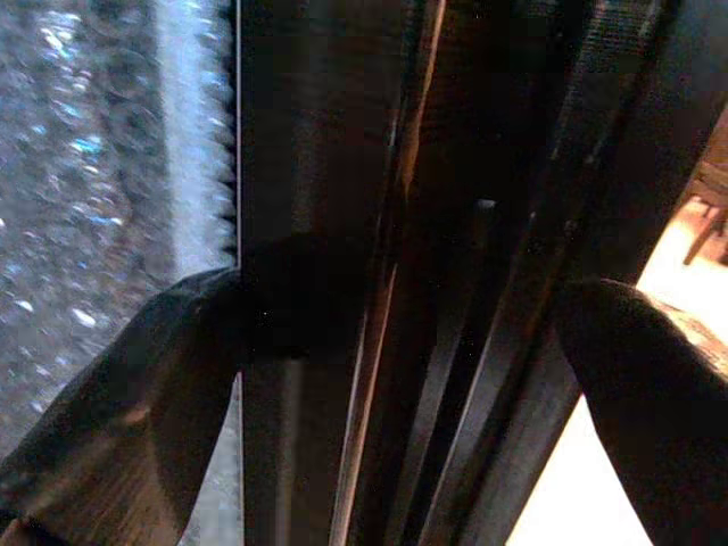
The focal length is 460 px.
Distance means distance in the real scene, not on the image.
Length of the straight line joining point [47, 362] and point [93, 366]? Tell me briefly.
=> Roughly 6.8 cm.
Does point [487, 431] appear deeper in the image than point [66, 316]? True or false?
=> true
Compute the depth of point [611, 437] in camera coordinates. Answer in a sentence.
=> The depth is 8.1 cm.
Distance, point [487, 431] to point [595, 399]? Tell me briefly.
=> Just about 4.7 cm.
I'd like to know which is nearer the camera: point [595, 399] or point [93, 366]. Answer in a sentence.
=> Point [93, 366] is in front.
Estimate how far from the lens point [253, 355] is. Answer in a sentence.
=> That's 9.8 cm.
